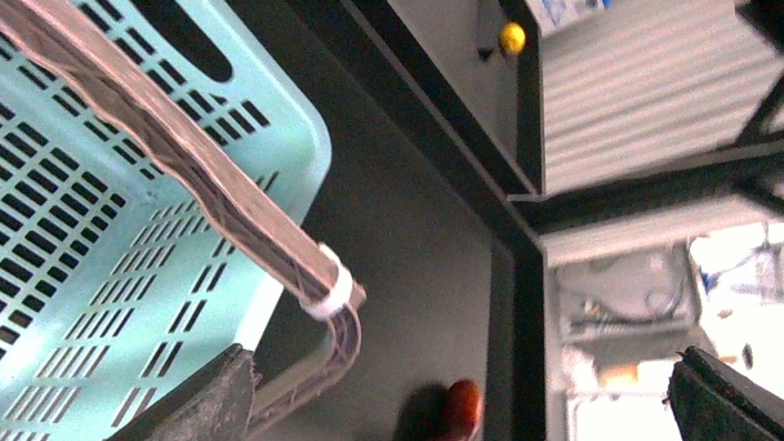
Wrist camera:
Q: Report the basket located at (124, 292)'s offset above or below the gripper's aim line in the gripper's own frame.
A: 14.1 centimeters down
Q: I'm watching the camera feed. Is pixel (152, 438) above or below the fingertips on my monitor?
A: Below
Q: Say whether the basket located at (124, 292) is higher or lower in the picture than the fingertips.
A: Higher
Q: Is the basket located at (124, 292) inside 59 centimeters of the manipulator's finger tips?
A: Yes
